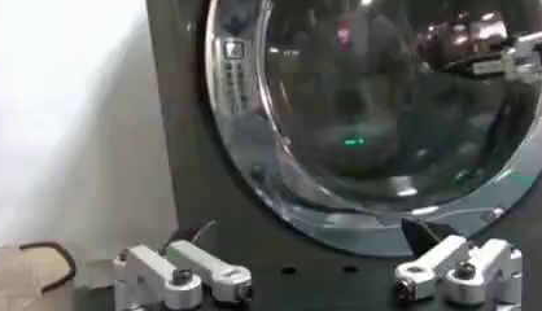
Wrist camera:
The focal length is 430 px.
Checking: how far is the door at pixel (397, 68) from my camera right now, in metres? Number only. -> 0.61
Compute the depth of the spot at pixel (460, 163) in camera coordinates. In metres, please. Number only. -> 0.62
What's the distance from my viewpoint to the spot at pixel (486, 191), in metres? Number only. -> 0.60
